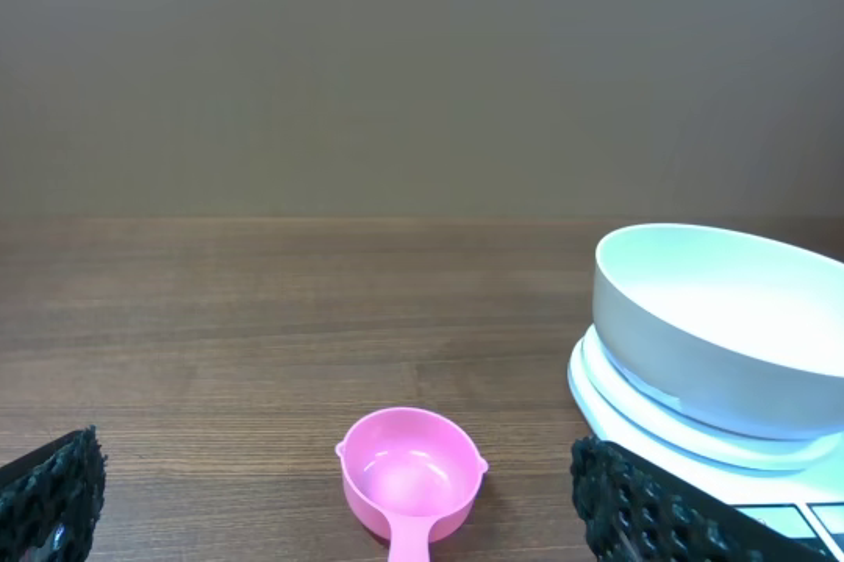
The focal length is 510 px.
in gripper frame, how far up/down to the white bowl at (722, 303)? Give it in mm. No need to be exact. down 101 mm
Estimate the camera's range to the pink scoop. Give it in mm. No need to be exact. approximately 290 mm
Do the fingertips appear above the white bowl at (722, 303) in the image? no
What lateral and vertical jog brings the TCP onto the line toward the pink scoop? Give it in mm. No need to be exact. right 37 mm, down 150 mm
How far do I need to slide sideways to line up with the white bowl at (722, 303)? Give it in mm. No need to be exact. right 268 mm
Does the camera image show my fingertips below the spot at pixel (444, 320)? yes
